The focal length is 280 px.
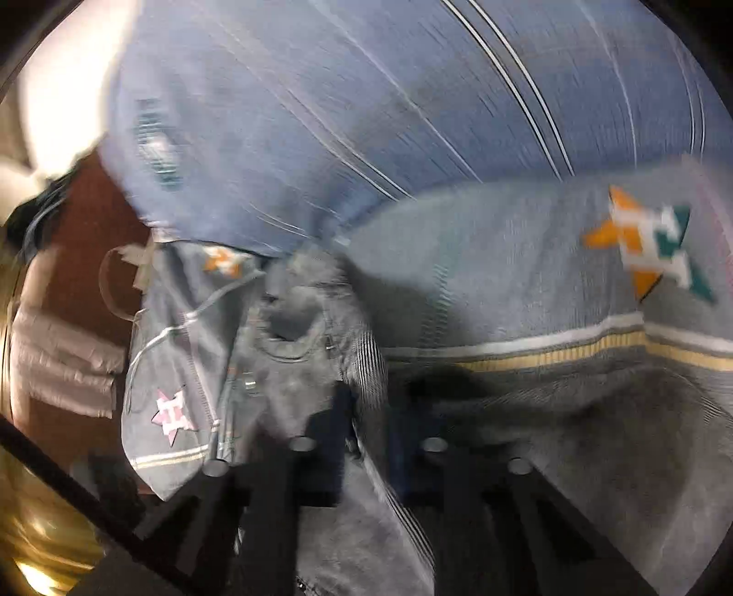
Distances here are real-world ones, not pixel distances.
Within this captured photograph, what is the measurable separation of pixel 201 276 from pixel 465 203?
41.2cm

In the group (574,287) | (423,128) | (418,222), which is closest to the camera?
(574,287)

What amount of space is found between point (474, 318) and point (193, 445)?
434 mm

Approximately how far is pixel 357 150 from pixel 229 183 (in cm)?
18.1

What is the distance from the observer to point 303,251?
0.370 meters

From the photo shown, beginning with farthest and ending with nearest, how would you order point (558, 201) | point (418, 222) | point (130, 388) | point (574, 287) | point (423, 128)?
point (130, 388) > point (418, 222) > point (423, 128) > point (558, 201) > point (574, 287)

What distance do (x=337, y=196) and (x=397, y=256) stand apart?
10.3 cm

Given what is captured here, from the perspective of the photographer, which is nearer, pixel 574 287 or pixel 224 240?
pixel 574 287

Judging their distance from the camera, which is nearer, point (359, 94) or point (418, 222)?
point (359, 94)

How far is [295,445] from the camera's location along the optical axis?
7.8 cm

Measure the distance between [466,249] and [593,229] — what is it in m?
0.095

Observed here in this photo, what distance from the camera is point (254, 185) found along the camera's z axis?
29.1 cm

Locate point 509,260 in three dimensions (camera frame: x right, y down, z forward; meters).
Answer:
(0.095, -0.037, 0.164)

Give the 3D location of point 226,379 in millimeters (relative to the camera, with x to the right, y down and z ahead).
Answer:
(-203, 93, 378)

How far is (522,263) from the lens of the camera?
157 millimetres

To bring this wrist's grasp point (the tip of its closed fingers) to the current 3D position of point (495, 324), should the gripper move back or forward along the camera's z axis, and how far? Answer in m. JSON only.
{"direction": "forward", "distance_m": 0.024}

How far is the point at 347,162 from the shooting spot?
0.761 feet

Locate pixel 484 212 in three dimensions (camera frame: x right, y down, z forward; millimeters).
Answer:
(92, -79, 191)

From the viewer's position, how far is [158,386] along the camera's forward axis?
38.5 centimetres

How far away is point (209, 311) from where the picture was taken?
39.4cm

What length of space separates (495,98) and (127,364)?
2.517 ft

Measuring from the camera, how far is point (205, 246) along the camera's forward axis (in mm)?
425

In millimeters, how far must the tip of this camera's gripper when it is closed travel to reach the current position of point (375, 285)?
127

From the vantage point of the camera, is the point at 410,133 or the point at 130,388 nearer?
the point at 410,133

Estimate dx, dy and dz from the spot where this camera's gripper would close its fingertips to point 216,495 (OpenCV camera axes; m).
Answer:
(-0.039, 0.010, -0.074)

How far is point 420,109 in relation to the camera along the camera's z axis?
16.7 cm

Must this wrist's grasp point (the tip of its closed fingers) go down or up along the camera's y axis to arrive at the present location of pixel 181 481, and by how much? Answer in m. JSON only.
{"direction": "down", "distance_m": 0.230}
